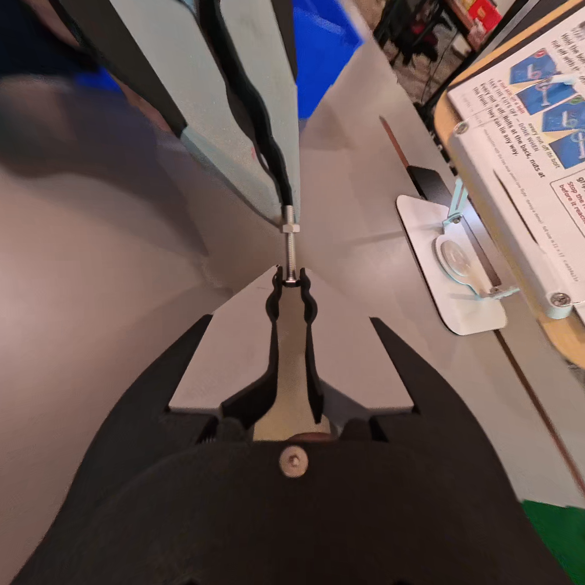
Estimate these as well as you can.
Q: What's nearer the camera in this picture, the spot at pixel (12, 148) or the spot at pixel (537, 41)?
A: spot at pixel (12, 148)
Q: What's nearer the camera in this picture, the spot at pixel (370, 320) or the spot at pixel (43, 526)?
A: spot at pixel (370, 320)
Q: What's nearer the camera in this picture, the spot at pixel (516, 298) or the spot at pixel (292, 263)?
A: spot at pixel (292, 263)
